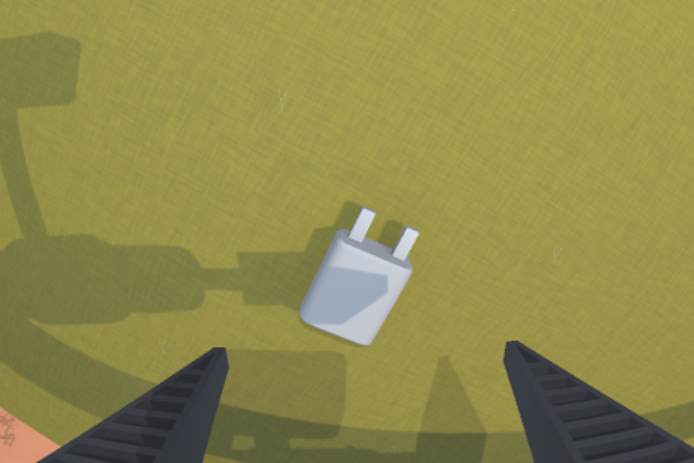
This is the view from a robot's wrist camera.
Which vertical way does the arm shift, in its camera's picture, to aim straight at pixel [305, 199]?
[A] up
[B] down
A
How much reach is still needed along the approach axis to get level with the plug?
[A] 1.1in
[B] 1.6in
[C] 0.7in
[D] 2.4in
D
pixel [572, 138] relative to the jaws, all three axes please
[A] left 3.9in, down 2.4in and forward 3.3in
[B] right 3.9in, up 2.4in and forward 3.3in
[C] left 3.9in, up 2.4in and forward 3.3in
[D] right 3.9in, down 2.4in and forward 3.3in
B
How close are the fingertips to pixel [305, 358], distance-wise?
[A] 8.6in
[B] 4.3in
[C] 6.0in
B
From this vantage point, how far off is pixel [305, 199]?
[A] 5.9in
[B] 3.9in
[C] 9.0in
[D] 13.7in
C
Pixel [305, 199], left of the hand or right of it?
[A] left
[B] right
A
